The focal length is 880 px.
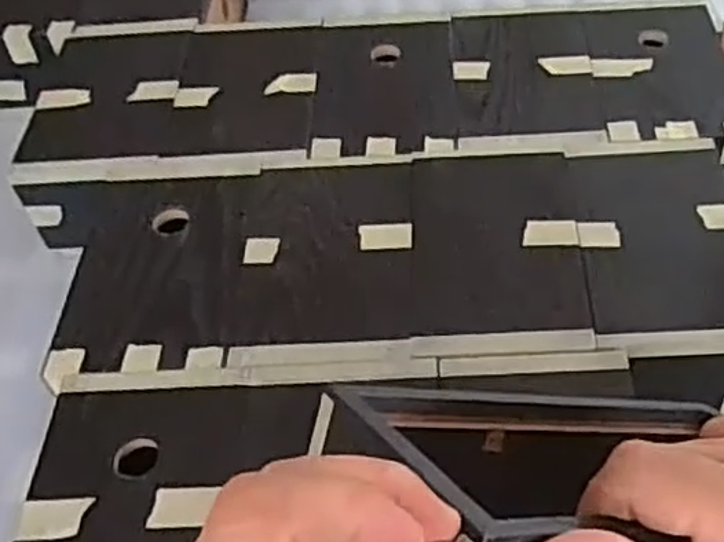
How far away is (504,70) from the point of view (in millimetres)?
853

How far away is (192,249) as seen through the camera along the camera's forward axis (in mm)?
743

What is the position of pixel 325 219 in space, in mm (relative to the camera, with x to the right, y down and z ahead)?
(-29, -44, 748)

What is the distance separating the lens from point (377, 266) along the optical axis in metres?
0.71

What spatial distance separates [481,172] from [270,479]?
0.59 meters

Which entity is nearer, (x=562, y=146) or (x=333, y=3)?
(x=562, y=146)

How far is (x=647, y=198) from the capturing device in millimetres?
720

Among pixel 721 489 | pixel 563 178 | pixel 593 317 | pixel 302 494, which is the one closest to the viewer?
pixel 302 494

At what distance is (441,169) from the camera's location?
770mm

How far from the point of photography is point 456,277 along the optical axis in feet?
2.28

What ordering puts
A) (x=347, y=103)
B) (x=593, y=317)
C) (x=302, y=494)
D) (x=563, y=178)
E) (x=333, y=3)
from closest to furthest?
(x=302, y=494) → (x=593, y=317) → (x=563, y=178) → (x=347, y=103) → (x=333, y=3)

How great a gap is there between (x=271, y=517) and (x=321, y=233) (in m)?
0.55

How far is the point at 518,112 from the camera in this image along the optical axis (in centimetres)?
81.7

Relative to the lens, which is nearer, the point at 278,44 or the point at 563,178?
the point at 563,178

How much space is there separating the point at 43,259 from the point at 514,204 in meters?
0.47

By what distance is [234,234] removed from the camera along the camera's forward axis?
74.5 cm

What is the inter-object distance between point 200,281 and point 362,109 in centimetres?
24.2

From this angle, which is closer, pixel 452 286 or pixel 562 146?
pixel 452 286

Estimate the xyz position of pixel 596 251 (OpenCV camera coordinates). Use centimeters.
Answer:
(18.7, -1.6, 69.0)

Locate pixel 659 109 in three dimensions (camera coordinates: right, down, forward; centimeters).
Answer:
(27.8, -15.1, 79.5)

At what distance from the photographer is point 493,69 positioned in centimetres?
85.8

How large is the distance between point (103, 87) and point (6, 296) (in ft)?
0.73

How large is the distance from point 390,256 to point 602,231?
17.3cm
